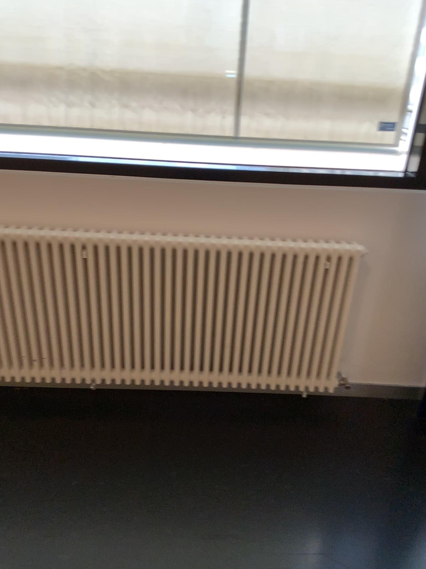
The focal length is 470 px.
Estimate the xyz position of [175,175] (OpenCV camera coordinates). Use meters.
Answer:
(-0.15, -0.42, 1.93)

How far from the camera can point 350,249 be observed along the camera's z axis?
2057 millimetres

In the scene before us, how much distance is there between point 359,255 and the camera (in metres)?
2.11

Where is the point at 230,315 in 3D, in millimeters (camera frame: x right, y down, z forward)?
(86, 171, 2164)

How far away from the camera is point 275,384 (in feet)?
7.59

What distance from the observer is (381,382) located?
2.44m

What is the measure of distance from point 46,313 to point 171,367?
616mm

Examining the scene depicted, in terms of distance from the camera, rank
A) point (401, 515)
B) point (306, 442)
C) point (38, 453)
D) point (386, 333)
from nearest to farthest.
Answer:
point (401, 515)
point (38, 453)
point (306, 442)
point (386, 333)

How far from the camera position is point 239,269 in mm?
2039

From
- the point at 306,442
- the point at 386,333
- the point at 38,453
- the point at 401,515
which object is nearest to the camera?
the point at 401,515

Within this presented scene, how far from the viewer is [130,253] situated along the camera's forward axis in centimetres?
200

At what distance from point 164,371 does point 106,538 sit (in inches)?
30.3

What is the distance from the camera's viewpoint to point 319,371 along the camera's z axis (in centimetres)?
234

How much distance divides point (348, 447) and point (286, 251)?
36.2 inches

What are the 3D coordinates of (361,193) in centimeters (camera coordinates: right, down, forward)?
(64, -36, 202)

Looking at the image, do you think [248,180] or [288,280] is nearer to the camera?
[248,180]

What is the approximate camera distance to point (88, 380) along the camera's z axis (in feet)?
7.30

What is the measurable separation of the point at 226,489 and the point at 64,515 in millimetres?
607

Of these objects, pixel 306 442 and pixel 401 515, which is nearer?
pixel 401 515

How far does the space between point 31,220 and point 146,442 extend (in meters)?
1.06

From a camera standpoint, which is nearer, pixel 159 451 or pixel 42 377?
pixel 159 451

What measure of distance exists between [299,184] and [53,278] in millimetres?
1113

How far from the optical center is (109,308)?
210 centimetres
